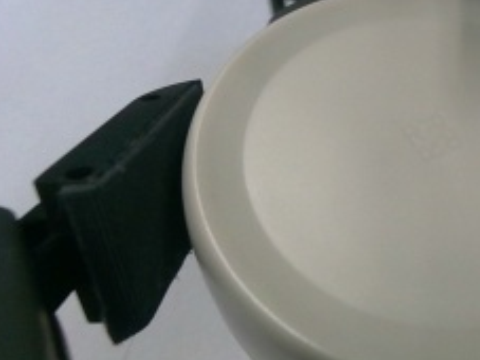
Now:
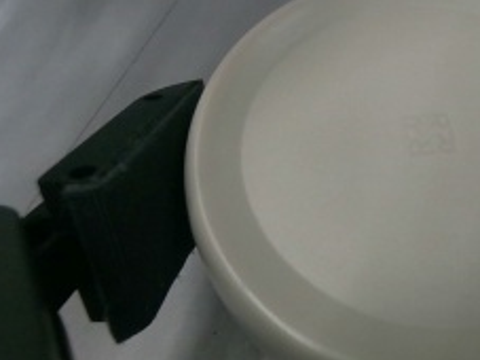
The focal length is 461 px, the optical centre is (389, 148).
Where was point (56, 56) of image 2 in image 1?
hidden
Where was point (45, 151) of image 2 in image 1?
hidden
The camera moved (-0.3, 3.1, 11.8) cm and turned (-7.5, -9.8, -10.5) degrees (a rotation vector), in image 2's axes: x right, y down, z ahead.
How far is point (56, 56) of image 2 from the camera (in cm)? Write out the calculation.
Match in image 1: hidden, so can't triangulate
Estimated depth: about 12.4 cm
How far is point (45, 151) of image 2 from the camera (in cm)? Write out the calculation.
Match in image 1: hidden, so can't triangulate
Estimated depth: about 11.2 cm
